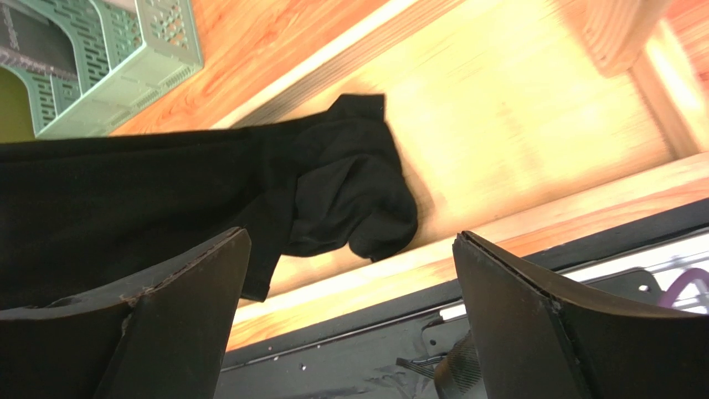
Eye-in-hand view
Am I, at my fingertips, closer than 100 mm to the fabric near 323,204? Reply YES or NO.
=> NO
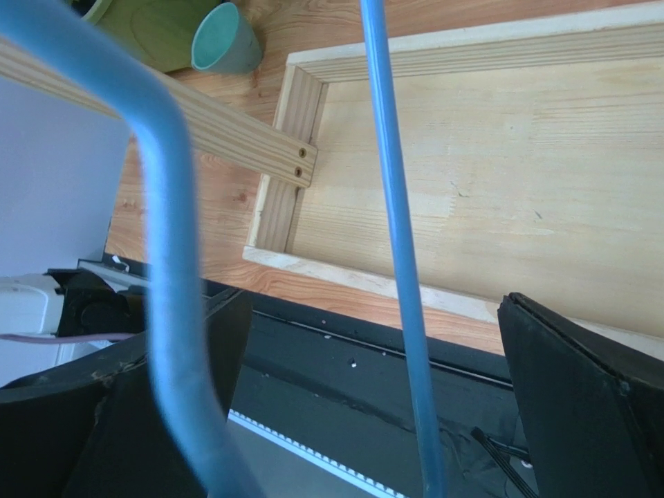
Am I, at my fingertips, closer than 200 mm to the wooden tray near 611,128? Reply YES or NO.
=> NO
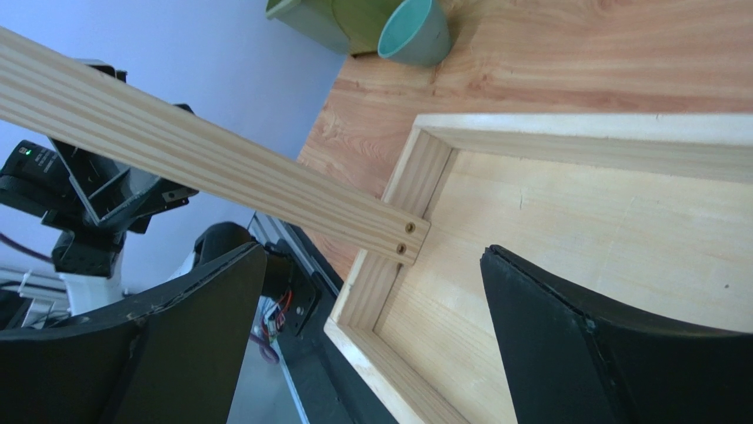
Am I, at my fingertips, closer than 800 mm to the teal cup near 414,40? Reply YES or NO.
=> YES
